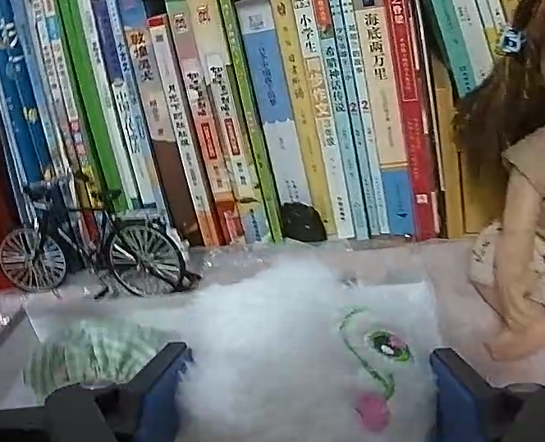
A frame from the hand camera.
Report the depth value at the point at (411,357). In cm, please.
12.3
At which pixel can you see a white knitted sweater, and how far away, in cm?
not found
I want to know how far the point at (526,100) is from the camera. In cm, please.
34.9
